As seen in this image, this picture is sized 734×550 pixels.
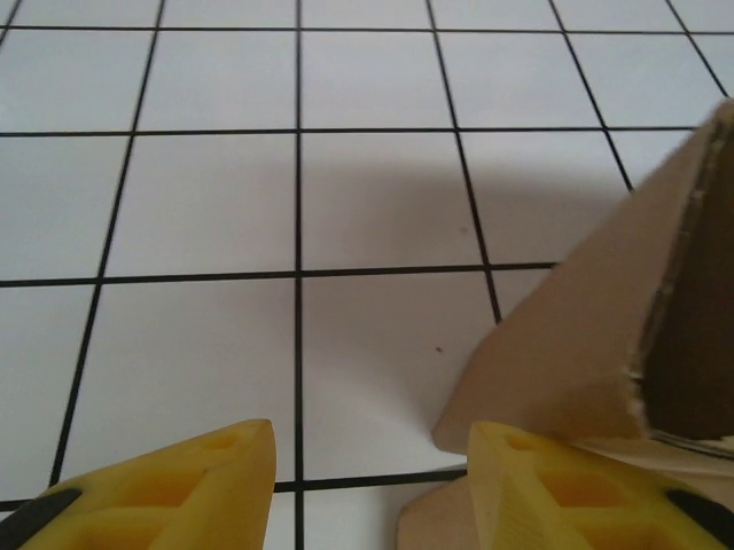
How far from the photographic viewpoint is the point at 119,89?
28.9 cm

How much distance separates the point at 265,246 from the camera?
24.1 centimetres

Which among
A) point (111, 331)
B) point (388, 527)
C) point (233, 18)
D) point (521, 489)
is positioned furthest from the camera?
point (233, 18)

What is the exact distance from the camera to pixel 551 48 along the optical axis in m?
0.331

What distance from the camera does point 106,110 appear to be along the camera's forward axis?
28.0 cm

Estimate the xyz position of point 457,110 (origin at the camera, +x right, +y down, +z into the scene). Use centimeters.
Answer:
(6.0, -10.9, 29.6)

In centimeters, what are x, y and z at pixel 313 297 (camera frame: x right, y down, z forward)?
(-2.6, 1.0, 22.9)

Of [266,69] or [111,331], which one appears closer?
[111,331]

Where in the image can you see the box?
(586, 334)

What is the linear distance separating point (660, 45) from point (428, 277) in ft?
0.915

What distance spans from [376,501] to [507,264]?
0.136 metres

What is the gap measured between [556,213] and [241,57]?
23.1cm

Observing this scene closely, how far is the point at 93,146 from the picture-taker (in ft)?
0.874

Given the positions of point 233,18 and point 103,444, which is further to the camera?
point 233,18

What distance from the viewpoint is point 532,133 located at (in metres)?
0.290

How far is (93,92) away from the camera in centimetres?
28.7

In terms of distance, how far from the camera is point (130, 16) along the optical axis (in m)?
0.323

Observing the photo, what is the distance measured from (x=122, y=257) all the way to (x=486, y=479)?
0.711 ft
